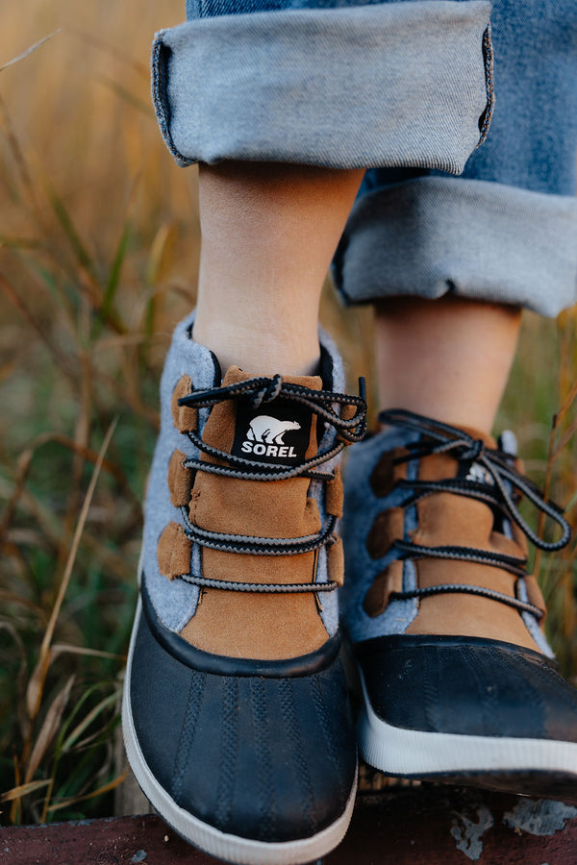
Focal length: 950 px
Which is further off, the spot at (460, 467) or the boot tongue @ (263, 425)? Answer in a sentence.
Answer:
My answer is the spot at (460, 467).
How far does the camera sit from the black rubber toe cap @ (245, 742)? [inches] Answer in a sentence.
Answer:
It's about 16.2 inches away.
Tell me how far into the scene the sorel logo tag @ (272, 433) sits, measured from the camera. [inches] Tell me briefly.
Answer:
Roughly 17.7 inches.
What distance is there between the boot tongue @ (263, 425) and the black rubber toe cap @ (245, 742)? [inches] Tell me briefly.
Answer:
Best guess: 5.6 inches.
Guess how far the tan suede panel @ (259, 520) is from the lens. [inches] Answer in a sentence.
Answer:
It's roughly 17.6 inches from the lens.
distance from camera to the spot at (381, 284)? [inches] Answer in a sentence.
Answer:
The spot at (381, 284) sits about 21.3 inches away.
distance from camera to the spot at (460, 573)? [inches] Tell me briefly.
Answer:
About 19.3 inches from the camera.
